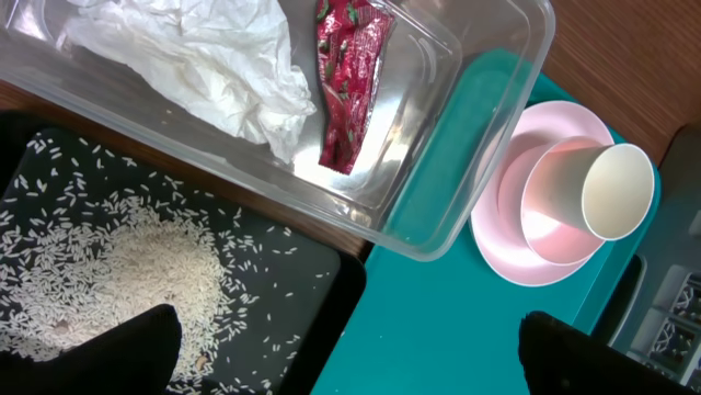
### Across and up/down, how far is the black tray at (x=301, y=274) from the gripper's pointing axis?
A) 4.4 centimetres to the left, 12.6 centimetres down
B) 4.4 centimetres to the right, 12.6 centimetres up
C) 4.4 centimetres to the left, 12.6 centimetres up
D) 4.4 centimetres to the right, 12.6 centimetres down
A

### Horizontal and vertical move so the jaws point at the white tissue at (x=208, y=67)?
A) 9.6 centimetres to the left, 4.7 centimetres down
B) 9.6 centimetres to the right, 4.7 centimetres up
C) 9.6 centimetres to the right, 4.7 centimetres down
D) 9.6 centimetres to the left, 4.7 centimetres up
D

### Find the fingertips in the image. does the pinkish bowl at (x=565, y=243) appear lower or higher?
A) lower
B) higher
B

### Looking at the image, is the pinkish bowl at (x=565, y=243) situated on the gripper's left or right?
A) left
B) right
B

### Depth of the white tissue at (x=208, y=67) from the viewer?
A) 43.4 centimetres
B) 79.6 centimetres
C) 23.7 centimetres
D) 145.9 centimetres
C

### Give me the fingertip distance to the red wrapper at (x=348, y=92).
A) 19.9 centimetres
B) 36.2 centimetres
A

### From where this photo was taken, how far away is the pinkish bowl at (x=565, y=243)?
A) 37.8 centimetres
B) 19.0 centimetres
A

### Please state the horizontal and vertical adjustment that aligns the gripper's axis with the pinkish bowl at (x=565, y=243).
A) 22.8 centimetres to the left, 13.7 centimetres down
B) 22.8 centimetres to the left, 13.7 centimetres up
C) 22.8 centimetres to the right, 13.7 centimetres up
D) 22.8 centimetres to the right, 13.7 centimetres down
D

